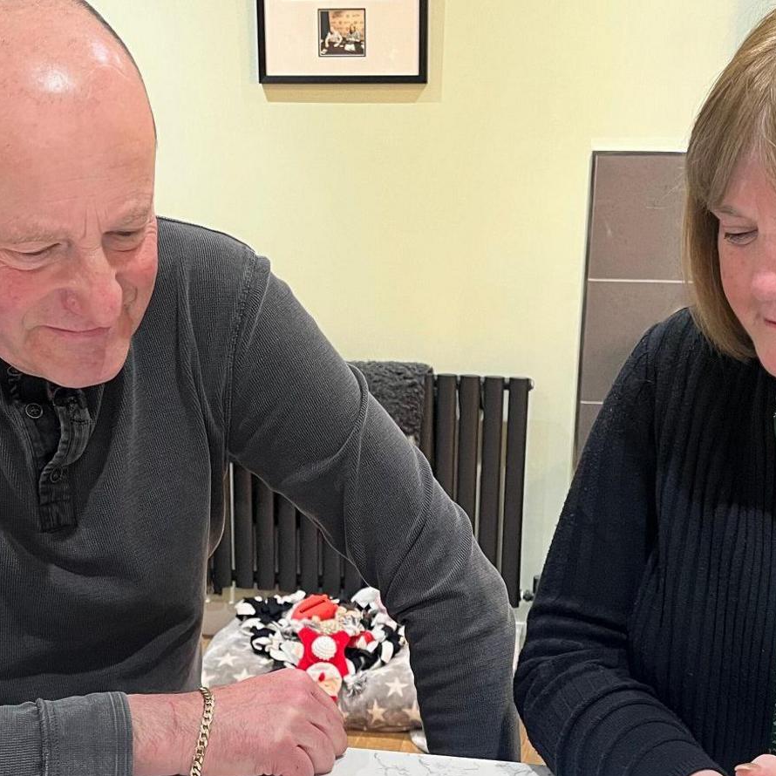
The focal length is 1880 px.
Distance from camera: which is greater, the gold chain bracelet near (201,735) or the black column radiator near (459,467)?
The black column radiator

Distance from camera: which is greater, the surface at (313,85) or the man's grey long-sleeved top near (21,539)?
The surface at (313,85)

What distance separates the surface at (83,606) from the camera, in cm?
128.8 cm

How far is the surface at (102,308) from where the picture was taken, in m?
1.150 m

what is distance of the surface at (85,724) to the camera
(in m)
1.102 m

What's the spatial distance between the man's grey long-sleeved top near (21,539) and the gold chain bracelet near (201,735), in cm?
23.3 cm

